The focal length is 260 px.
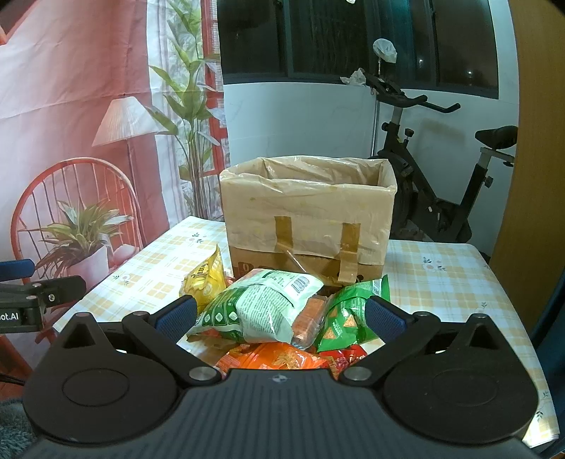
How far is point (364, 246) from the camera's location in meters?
0.401

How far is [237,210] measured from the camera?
0.457 m

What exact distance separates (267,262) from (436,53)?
1.728 m

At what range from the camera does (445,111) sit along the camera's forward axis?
114.6 centimetres

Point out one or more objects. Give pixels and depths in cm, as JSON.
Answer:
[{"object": "table", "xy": [441, 279], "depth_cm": 48.7}, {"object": "green bag", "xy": [353, 314], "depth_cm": 34.6}, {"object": "white-and-green bag", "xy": [258, 311], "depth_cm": 30.7}, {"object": "cardboard box", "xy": [307, 226], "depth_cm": 42.0}, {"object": "orange pack", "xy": [275, 360], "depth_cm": 28.9}]

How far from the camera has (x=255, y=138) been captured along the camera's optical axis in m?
1.369

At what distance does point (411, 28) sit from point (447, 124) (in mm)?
857

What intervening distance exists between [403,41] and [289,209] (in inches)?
74.12

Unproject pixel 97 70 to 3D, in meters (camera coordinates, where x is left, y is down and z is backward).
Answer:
(0.461, -0.415, -0.451)

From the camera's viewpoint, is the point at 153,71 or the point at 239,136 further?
the point at 239,136

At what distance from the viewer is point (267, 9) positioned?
1.211 meters

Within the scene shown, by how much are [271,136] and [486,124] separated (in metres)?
1.204

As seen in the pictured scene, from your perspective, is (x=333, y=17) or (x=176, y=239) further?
(x=333, y=17)

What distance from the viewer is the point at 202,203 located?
0.970m

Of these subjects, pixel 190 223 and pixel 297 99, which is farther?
pixel 297 99

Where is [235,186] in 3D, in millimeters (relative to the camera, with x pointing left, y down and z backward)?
(74, -79, -435)

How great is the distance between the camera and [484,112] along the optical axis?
0.956m

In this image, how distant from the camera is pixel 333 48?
1478 mm
